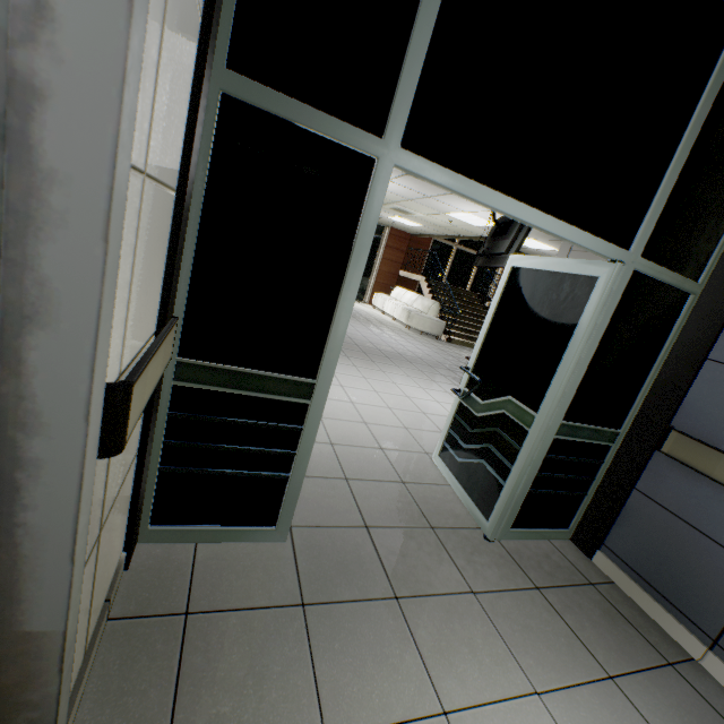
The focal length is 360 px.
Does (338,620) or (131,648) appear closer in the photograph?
(131,648)

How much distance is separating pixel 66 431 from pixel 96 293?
10.5 inches

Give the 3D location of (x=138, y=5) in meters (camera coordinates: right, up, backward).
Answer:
(-0.32, 0.52, -0.52)

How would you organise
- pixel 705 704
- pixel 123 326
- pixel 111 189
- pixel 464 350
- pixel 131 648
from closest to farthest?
pixel 111 189 < pixel 123 326 < pixel 131 648 < pixel 705 704 < pixel 464 350

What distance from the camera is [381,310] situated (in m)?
14.9

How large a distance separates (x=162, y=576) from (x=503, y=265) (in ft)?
15.5

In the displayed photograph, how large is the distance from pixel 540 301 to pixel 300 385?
1.86 meters

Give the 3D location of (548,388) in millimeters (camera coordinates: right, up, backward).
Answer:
(1211, -173, -2355)

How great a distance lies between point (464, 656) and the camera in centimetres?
169

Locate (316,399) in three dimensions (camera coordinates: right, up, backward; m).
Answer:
(-0.23, -0.19, -1.79)

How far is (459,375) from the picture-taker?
748 centimetres

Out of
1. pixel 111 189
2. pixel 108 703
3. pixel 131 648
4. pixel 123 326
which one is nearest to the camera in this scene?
pixel 111 189

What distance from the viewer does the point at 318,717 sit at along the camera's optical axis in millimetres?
1308

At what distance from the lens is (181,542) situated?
5.99 ft

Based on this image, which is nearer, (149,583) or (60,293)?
(60,293)

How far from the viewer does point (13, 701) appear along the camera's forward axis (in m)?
0.82

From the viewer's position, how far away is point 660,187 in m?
2.00

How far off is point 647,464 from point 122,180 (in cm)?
318

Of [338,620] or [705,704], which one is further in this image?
[705,704]

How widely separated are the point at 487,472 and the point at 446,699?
1.49 metres

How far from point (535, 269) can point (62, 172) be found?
2801mm

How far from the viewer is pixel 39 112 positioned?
1.68ft

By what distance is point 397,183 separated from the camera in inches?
294
